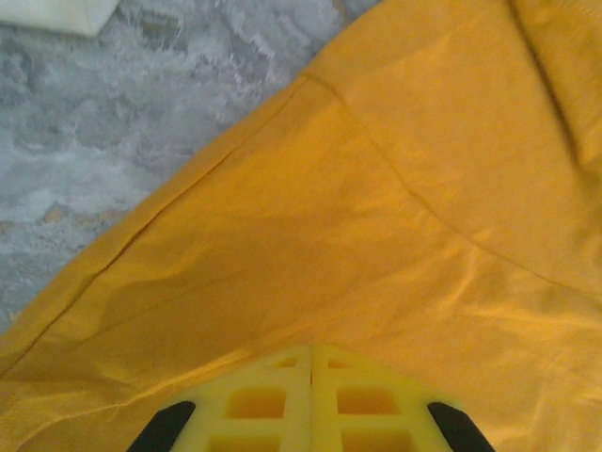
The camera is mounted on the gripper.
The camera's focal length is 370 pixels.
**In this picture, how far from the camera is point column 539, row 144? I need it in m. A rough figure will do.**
0.16 meters, roughly.

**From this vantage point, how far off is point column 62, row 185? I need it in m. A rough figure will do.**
Estimated at 0.10 meters.

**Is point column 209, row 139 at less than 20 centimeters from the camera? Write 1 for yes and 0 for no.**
1

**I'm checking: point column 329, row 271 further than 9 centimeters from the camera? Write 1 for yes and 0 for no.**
1

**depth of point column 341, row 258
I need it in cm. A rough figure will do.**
13 centimeters, roughly.

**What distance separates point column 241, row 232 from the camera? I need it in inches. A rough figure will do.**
4 inches from the camera.

